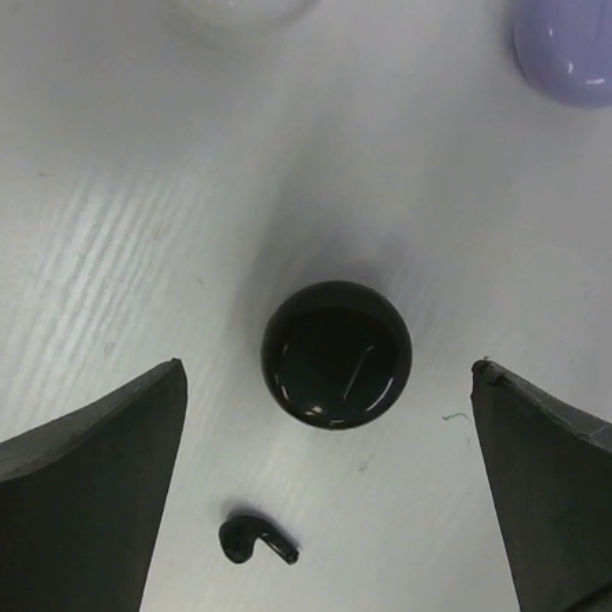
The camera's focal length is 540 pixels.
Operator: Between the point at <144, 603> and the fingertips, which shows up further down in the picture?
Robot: the point at <144, 603>
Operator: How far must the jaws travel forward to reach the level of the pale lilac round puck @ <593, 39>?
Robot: 7.3 centimetres
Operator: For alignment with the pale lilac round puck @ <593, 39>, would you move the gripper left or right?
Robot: right
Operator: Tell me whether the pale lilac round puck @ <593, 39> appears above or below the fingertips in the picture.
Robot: above
